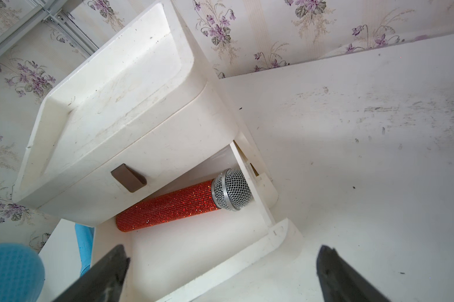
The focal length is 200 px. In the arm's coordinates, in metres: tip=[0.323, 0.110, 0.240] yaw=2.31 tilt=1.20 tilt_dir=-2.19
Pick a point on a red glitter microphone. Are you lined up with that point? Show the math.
Red glitter microphone: at (225, 193)
Spot straight below the gripper: (304, 295)
Error right in the picture ≈ -0.046 m
Error up in the picture ≈ 0.087 m
Picture right, in the arm's axes = (cos(yaw), sin(yaw)) = (cos(2.31), sin(2.31)) = (-0.674, 0.739)
Picture up, in the arm's axes = (-sin(yaw), cos(yaw)) = (-0.739, -0.674)
Move = error right × picture right + error up × picture up = -0.046 × (-0.674, 0.739) + 0.087 × (-0.739, -0.674) = (-0.033, -0.093) m
New position = tip + move = (0.323, 0.110) + (-0.033, -0.093) = (0.290, 0.017) m
Distance to move = √((-0.033)² + (-0.093)²) = 0.099 m
Lined up (within 0.02 m)? 0.099 ≥ 0.02, so no
